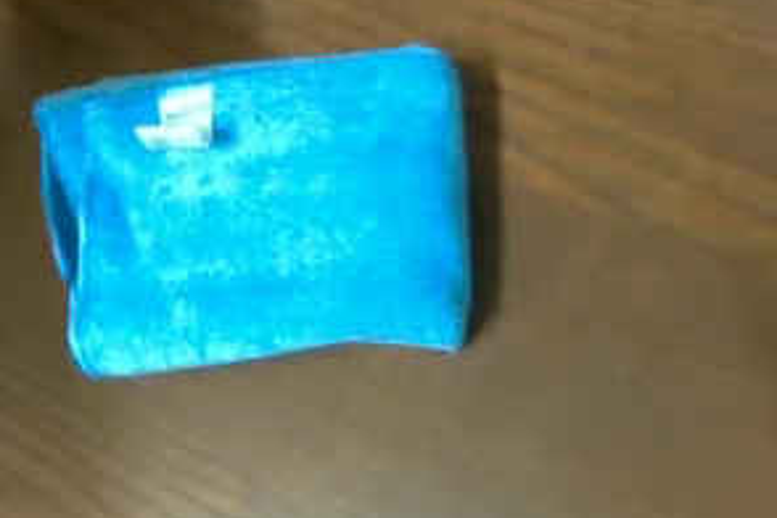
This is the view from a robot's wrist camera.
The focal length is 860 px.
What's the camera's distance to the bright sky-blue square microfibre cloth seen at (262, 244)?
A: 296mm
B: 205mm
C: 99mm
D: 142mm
A
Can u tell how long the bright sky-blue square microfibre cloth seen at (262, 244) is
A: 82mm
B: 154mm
B
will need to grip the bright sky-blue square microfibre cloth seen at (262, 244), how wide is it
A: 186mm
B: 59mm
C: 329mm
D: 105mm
D
